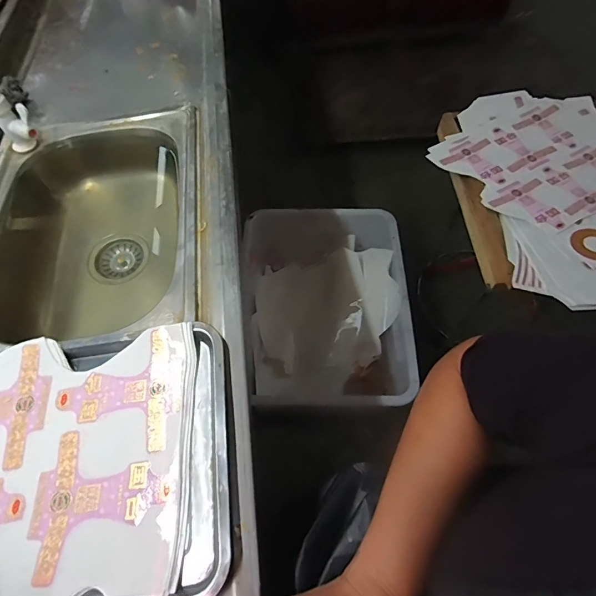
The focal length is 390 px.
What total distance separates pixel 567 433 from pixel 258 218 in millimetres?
908

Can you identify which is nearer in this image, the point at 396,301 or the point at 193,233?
the point at 193,233

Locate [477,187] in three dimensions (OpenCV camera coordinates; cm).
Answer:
(39.0, -23.9, 85.6)

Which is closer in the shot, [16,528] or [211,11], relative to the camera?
[16,528]

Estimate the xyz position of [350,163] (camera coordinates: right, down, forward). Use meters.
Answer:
(0.224, -0.565, 1.662)

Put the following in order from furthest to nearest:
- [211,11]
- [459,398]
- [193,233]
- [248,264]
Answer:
[248,264], [211,11], [193,233], [459,398]

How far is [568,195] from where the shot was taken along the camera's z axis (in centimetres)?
82.2

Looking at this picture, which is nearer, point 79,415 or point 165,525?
point 165,525

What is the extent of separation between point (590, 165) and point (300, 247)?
2.365ft

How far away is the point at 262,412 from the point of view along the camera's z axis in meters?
1.058

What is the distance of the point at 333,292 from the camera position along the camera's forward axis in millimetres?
1048

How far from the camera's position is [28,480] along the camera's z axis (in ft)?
1.378

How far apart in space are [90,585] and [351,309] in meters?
0.775

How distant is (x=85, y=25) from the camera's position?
3.175 feet

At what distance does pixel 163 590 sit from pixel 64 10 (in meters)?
1.261

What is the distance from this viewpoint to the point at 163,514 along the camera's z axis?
0.397 m

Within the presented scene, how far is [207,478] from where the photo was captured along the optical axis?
409 mm

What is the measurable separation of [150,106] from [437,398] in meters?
0.735

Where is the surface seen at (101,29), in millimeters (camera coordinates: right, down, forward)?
(-478, -653, 960)

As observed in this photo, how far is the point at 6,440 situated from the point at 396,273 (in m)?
0.867

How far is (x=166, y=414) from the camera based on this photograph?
17.57 inches

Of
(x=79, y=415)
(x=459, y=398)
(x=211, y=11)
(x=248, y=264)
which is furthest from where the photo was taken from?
(x=248, y=264)

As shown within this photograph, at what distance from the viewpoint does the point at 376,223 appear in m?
1.110
